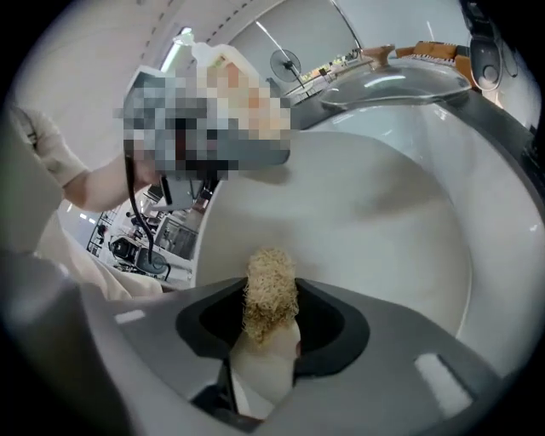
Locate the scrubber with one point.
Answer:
(271, 294)

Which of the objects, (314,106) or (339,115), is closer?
(339,115)

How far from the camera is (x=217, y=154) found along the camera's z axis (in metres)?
0.11

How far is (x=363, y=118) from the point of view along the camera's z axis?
0.17 m

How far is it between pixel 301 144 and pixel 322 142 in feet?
0.12

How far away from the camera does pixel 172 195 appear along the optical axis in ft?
0.43

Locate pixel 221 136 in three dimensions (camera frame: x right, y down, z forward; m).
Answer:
(-0.052, -0.075, 0.106)

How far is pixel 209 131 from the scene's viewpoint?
0.336ft

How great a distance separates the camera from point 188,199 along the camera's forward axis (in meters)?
0.14

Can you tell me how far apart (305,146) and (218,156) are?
0.400 feet

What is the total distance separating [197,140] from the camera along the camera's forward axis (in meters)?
0.10

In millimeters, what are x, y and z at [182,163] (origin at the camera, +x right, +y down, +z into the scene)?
(-96, -53, 110)

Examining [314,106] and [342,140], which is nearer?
[342,140]

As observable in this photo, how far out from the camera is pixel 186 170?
11.6cm

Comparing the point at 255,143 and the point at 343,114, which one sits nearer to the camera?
the point at 255,143

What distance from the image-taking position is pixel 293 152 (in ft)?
0.56

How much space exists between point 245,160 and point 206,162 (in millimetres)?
40
